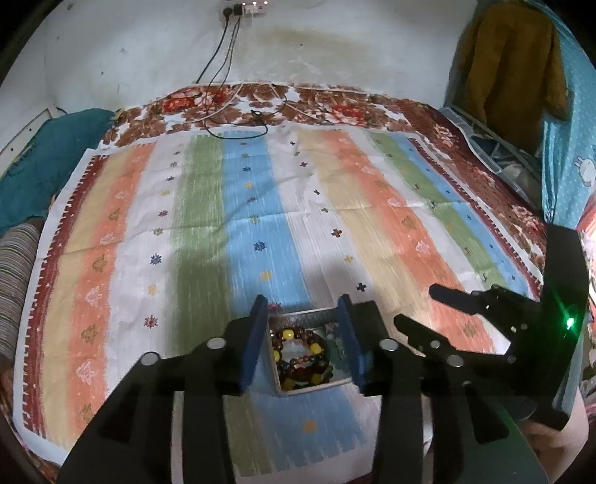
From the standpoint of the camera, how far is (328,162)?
579mm

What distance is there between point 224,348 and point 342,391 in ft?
0.798

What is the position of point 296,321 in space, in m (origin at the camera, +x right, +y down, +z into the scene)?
(-0.007, 0.096, 0.278)

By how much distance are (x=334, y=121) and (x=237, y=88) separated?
42.6 cm

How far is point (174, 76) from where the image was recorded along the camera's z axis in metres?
0.633

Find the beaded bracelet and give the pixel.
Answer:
[298, 353]

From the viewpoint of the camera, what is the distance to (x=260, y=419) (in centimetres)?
21.5

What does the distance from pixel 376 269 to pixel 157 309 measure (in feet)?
1.194

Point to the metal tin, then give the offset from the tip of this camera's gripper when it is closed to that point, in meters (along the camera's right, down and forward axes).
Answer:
(298, 317), offset (-0.004, 0.051, 0.137)

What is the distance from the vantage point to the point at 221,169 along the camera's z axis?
0.503 metres

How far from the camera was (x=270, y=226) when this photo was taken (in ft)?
1.362

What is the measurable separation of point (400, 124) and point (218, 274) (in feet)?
3.157

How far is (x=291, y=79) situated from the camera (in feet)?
2.634

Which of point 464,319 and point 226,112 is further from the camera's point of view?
point 226,112

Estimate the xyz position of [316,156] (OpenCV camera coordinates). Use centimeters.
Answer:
(3.9, -24.2, 58.8)

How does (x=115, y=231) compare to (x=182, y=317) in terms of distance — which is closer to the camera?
(x=182, y=317)

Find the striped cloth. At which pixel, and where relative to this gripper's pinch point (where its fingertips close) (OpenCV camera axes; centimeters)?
[201, 223], offset (-18.8, -7.7, 26.8)

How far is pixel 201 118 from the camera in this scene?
0.657m

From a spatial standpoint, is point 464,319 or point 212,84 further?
point 212,84

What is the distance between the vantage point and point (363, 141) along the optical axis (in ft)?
2.312
